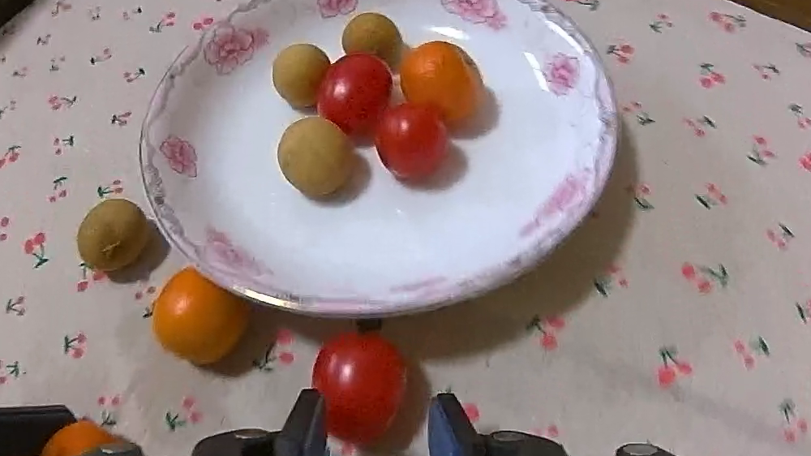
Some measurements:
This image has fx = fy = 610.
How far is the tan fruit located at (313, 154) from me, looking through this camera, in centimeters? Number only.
22.4
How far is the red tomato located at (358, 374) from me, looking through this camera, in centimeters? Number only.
15.5
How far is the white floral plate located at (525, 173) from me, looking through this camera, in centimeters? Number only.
23.2
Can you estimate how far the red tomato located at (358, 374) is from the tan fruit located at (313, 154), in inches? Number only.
3.9
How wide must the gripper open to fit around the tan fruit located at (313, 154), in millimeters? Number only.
30
